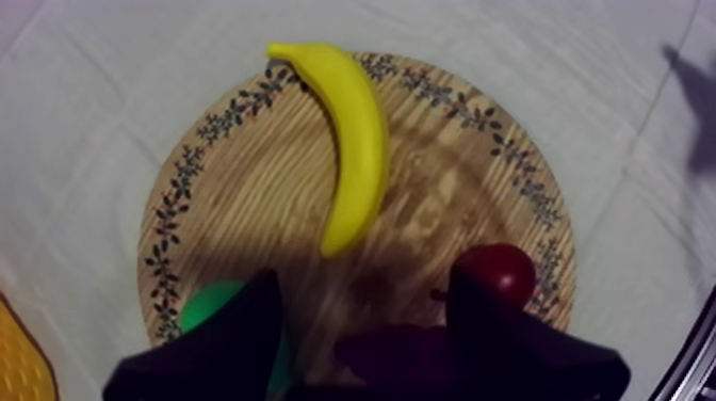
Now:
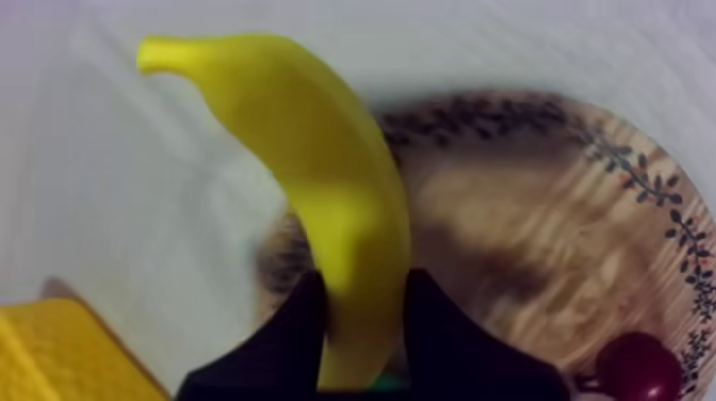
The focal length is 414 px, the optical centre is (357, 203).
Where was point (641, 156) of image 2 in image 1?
[460, 94]
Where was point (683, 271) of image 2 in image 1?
[515, 185]
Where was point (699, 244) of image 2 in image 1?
[525, 161]
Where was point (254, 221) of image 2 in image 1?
[154, 159]
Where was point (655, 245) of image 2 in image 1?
[483, 163]
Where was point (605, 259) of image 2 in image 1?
[441, 177]
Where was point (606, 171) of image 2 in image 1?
[431, 105]
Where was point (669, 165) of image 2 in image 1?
[485, 100]
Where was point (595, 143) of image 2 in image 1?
[420, 85]
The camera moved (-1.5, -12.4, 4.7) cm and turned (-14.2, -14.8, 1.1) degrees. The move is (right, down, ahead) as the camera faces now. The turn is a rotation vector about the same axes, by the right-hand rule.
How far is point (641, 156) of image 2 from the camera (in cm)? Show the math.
Same point in image 1: (460, 94)
Lens distortion: too large to triangulate
Depth by eye ≈ 18.9 cm
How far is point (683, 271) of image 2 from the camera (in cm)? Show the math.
Same point in image 1: (515, 185)
Lens distortion: too large to triangulate
Depth by eye ≈ 19.1 cm
